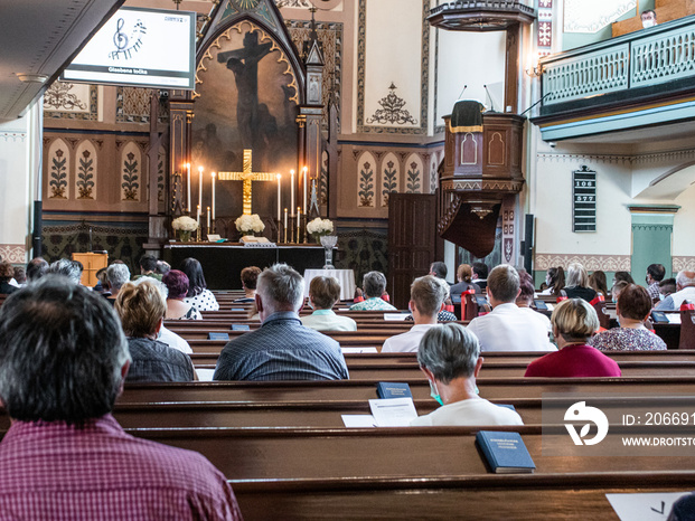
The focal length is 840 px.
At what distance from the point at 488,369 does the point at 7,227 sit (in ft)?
29.7

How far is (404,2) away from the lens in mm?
15731

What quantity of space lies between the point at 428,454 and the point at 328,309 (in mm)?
3020

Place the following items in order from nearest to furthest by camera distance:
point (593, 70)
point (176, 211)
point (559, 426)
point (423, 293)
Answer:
point (559, 426) → point (423, 293) → point (593, 70) → point (176, 211)

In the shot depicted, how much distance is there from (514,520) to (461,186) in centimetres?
1052

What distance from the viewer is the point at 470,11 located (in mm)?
12231

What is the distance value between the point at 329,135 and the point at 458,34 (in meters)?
2.91

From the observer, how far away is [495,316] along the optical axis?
5.20 metres

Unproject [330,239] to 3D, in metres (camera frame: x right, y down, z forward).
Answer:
(-0.26, -0.32, 13.00)

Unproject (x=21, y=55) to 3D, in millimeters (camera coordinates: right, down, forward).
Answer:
(-2974, -1876, 7696)

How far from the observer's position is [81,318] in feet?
4.69

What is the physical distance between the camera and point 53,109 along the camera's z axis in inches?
578

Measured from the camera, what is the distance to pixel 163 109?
47.9 ft

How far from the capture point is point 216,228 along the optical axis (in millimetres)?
14652

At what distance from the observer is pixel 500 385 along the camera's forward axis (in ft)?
11.6

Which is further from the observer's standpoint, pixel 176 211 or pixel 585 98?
pixel 176 211

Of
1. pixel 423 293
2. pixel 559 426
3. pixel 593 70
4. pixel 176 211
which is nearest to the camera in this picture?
pixel 559 426

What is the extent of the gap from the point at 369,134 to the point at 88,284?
20.5 ft

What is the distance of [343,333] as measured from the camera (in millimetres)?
5396

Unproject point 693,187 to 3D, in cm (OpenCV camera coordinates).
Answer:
(566, -120, 1356)

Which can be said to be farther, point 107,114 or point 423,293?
point 107,114

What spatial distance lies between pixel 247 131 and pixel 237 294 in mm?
3838

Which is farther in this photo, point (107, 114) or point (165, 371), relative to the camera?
point (107, 114)
